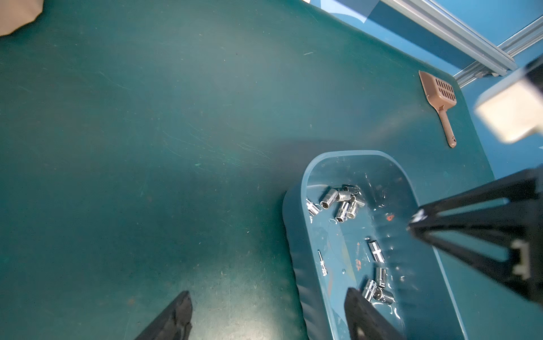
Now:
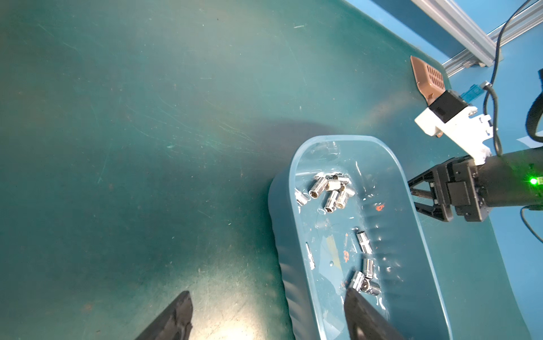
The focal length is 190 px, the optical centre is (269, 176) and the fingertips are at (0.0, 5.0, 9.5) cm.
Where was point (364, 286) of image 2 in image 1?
[377, 295]
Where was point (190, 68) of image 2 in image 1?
[213, 97]
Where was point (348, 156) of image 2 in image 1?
[358, 169]
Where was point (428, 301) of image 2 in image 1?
[443, 310]
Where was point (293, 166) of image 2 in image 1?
[304, 179]
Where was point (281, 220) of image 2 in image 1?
[294, 229]
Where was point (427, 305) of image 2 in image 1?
[441, 314]
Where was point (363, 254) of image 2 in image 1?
[376, 263]
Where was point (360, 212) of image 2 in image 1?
[371, 221]
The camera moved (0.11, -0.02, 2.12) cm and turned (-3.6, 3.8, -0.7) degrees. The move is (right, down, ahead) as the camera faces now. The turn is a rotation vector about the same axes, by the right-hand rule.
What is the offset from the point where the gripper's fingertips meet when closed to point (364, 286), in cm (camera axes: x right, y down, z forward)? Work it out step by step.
Same point in image 1: (377, 295)
Lens distortion: small
Without the rotation = (377, 295) rotated by (3.6, -3.8, 0.7) degrees = (356, 277)
Disparity in y = 277 - 286 = -9 px, too small to triangulate
Estimated depth ≈ 22.2 cm
Right of the camera ≈ 11.2 cm
Down from the camera ≈ 12.0 cm
Offset = (right, down, depth) - fingertips = (11.2, 12.0, 22.2) - (0.0, 5.0, 9.5) = (11.2, 7.0, 12.7) cm
Between the fingers? no
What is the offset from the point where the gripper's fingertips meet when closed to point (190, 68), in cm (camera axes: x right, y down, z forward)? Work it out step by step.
Same point in image 1: (213, 97)
Lens distortion: small, but non-square pixels can throw off triangulation
Estimated depth ≈ 19.0 cm
Right of the camera ≈ -7.9 cm
Down from the camera ≈ -10.1 cm
Offset = (right, down, depth) - fingertips = (-7.9, -10.1, 19.0) - (0.0, 5.0, 9.5) = (-7.9, -15.1, 9.5) cm
Between the fingers? no
